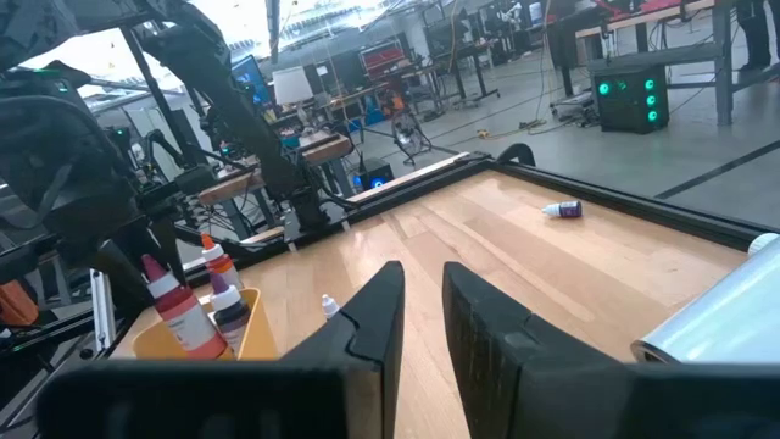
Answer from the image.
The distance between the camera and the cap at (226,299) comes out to 15 in.
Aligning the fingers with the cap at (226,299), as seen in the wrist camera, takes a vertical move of 6 in down.
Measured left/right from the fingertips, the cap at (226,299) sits 7 in to the left.
